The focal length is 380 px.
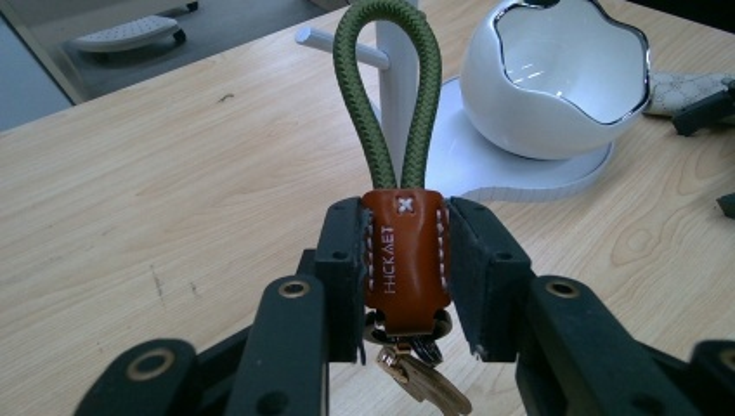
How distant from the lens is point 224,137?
14.39 inches

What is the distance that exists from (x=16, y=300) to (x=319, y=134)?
0.261m

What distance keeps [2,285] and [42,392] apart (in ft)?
0.337

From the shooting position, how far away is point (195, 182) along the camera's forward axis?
32.8 cm

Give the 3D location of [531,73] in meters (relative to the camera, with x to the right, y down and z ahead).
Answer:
(0.142, -0.117, 0.325)

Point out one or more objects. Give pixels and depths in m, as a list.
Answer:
- bowl (555,78): 0.325 m

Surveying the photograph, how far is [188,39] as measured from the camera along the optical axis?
185.2 centimetres

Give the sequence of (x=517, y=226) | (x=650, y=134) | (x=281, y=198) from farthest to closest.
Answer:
1. (x=650, y=134)
2. (x=281, y=198)
3. (x=517, y=226)

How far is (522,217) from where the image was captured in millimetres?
284

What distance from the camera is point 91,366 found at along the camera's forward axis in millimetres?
229

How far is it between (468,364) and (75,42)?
224.5 cm

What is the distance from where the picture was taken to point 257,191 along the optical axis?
316 millimetres

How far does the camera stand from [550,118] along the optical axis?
0.243 metres

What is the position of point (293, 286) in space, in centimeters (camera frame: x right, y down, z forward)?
(-1.4, 1.5, 7.4)

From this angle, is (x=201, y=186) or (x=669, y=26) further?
(x=669, y=26)

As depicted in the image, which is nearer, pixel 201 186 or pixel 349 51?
pixel 349 51

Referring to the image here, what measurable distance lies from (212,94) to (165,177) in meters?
0.128

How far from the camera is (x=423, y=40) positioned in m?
0.110
